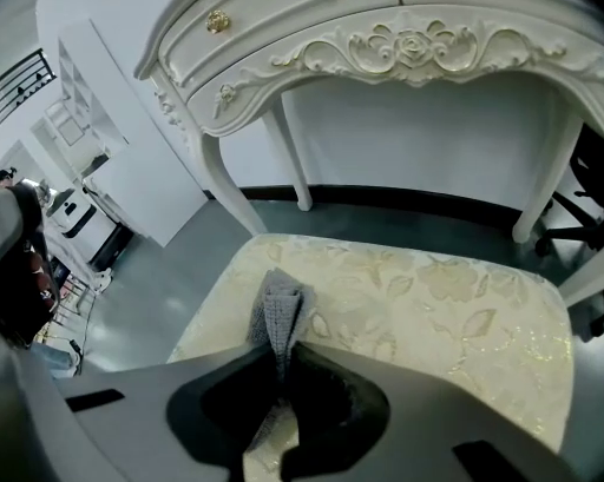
> Give me the range from the camera to the point near <278, 309>. (in m) Number only.
0.103
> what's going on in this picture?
a gripper is holding a grey cloth over a cream floral seat, in front of an ornate white table with carved gold-trimmed details.
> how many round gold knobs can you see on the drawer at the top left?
just one
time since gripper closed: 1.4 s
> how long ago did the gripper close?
1.4 s ago
> depth check: the spot at pixel <437, 138> vs the spot at pixel <319, 218>, which is farther
spot at pixel <319, 218>
> In three-dimensional space, how far apart are the point near <278, 309> and the spot at pixel <380, 215>? (in m) Number only.
0.752
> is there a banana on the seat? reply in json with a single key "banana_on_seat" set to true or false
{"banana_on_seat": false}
> is the spot at pixel <380, 215> further away than 2 m from cam
No
